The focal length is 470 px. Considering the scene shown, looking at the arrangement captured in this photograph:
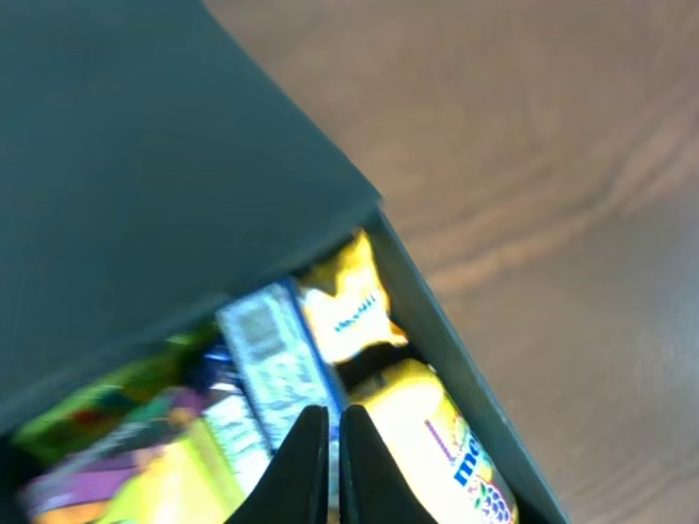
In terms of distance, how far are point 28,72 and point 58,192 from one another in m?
0.104

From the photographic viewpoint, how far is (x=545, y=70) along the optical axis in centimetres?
34.4

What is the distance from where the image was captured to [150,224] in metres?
0.205

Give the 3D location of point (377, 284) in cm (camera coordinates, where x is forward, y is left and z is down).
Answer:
(23.8, -1.4, 1.1)

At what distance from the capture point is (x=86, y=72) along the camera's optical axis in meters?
0.265

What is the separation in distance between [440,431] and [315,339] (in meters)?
0.073

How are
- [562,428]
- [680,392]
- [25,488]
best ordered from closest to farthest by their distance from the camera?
[25,488]
[562,428]
[680,392]

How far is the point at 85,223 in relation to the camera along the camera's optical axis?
20.7cm

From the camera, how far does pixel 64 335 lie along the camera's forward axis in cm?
17.9

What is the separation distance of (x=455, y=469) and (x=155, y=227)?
0.574 feet

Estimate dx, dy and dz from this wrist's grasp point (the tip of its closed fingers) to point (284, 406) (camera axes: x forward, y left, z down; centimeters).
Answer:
(11.6, 2.5, 3.1)

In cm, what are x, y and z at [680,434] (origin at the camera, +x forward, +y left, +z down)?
(31.7, -21.8, 11.4)

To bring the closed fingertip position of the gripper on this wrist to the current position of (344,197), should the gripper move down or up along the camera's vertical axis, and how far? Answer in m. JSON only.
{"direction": "up", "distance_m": 0.063}

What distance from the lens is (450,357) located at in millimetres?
220

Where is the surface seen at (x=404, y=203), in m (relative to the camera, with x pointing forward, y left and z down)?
(0.302, -0.034, -0.037)

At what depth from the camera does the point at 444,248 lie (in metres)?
0.303

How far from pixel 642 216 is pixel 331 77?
239 millimetres

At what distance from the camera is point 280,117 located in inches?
9.34

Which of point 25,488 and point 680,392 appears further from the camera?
point 680,392

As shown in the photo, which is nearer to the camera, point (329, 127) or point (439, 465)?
point (439, 465)

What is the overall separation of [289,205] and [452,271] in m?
0.134

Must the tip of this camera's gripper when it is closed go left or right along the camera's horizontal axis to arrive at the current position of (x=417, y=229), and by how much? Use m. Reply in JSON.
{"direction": "right", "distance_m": 0.047}

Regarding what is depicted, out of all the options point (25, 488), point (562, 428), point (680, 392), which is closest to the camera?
point (25, 488)

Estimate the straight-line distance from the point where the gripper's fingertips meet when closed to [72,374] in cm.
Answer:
12.5

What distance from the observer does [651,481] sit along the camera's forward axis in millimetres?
306

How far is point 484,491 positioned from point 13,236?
0.245 metres

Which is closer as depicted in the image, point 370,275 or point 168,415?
point 168,415
